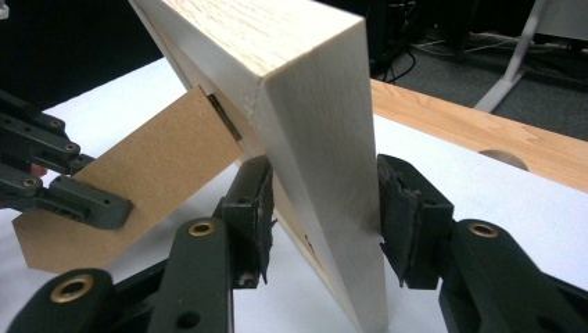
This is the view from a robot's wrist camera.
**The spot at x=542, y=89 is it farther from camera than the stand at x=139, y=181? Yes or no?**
yes

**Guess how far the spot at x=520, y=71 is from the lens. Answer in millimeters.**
1459 millimeters

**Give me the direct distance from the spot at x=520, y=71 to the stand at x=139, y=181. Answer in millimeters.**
1812 millimeters

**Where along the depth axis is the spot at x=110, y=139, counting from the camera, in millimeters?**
381 millimeters

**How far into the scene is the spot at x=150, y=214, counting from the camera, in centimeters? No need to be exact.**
20 centimeters

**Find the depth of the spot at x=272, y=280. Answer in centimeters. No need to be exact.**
22 centimeters

